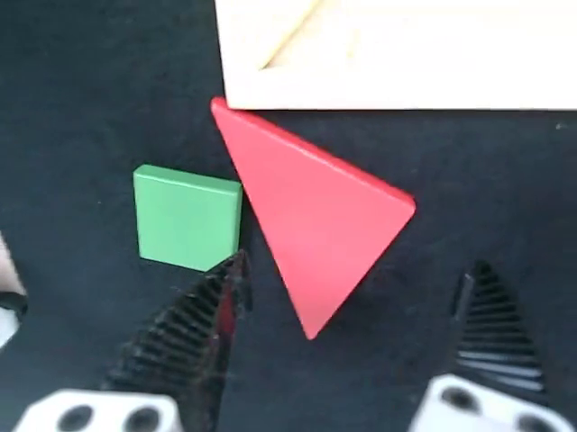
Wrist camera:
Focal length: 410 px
Q1. How wide do my fingers need to spread to hold the green square near 188,219? Roughly is fine.
A1. 4 cm.

Q2. I'd like the distance from the camera to the green square near 188,219. Roughly is fine.
A2. 14 cm.

Q3. distance camera the red triangle near 315,211
Roughly is fine.
A3. 14 cm.

